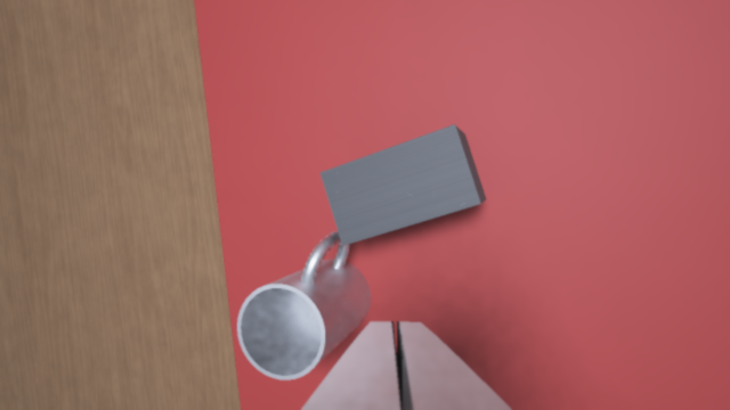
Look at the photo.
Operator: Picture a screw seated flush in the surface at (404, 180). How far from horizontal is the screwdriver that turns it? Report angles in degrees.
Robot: 90 degrees
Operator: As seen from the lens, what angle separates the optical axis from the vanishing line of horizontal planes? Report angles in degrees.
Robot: 73 degrees
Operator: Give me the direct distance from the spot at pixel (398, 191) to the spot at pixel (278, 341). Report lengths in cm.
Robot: 15.7 cm
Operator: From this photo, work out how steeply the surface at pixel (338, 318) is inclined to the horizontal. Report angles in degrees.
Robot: 90 degrees
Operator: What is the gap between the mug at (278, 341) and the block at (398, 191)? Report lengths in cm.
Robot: 0.4 cm
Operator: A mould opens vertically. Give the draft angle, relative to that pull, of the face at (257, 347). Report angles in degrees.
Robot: 0 degrees
